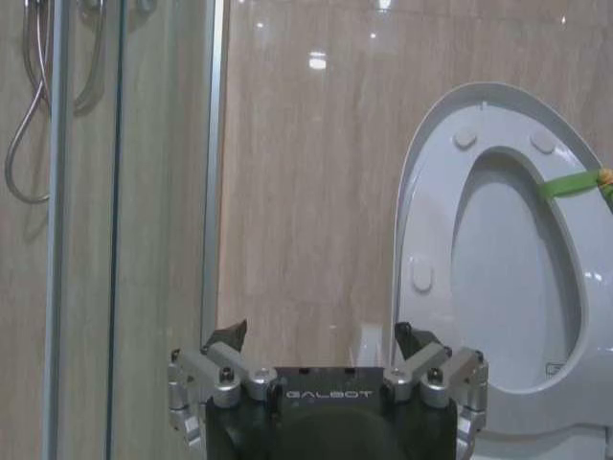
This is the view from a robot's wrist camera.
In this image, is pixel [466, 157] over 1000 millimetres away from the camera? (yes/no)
No
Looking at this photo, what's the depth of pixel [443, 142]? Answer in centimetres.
56.1 centimetres
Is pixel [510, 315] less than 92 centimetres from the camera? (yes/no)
Yes
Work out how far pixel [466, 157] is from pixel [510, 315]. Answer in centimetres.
22.2 centimetres
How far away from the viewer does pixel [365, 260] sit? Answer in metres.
0.836 metres
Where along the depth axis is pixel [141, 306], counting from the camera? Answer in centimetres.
55.8 centimetres
